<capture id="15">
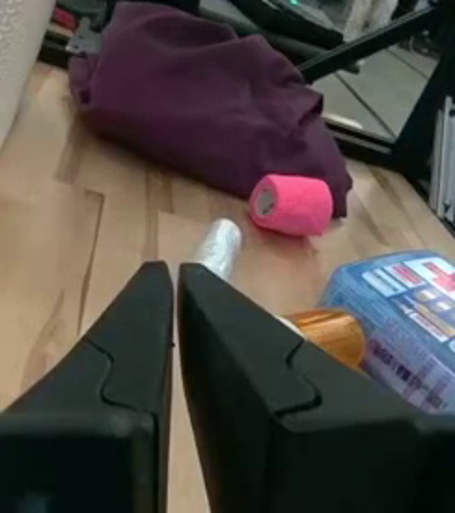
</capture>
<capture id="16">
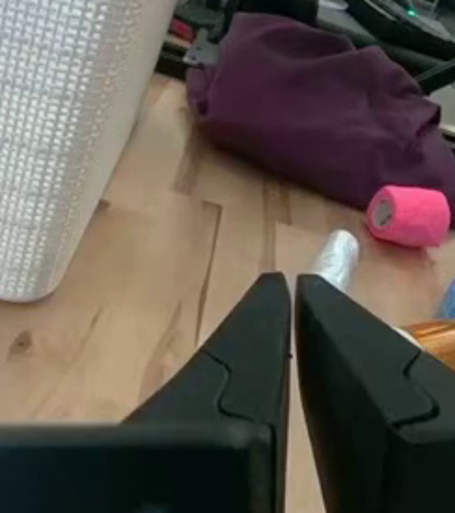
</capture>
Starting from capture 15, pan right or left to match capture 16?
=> left
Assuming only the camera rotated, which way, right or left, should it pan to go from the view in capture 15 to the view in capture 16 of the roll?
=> left
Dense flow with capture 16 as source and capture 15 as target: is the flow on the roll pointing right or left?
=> left
